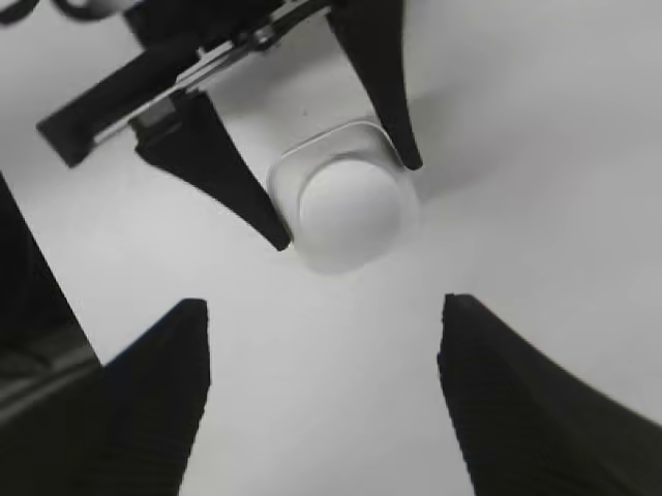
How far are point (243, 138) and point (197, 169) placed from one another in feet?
0.390

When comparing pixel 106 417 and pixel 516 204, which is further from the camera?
pixel 516 204

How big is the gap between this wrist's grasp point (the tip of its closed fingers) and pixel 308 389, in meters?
0.218

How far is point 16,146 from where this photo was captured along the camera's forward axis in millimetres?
297

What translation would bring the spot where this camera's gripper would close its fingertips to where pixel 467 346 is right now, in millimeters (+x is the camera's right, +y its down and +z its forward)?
(28, -2, -18)

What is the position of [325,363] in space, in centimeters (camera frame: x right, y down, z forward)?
(-0.5, 8.5, 32.2)

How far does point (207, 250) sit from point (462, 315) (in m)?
0.230

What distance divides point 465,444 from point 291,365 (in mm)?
226

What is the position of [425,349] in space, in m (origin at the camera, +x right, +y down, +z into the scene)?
(0.058, 0.076, 0.322)

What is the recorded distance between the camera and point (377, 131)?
21.0 centimetres

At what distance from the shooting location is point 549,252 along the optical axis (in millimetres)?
313

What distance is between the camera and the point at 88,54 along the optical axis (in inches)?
11.49

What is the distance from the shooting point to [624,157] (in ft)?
1.001

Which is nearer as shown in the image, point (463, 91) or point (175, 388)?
point (175, 388)

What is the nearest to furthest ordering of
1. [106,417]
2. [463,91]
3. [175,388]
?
[106,417], [175,388], [463,91]

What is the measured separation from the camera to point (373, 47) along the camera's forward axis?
0.587ft

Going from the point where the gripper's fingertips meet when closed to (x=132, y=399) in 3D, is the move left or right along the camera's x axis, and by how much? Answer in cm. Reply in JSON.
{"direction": "left", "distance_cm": 2.9}

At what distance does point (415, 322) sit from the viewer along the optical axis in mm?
319

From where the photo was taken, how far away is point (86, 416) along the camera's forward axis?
73 millimetres

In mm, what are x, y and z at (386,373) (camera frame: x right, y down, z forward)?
(34, 92, 324)

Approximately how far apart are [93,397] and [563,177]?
0.293m

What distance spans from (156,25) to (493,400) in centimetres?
14.4

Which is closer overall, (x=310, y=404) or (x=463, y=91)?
(x=463, y=91)

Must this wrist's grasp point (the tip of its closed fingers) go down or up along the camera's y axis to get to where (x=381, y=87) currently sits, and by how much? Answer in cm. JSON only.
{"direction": "up", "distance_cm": 7.8}

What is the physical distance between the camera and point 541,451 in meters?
0.072

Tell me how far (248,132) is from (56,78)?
0.113m

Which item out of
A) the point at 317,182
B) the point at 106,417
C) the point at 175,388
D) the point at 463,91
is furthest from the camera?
the point at 463,91
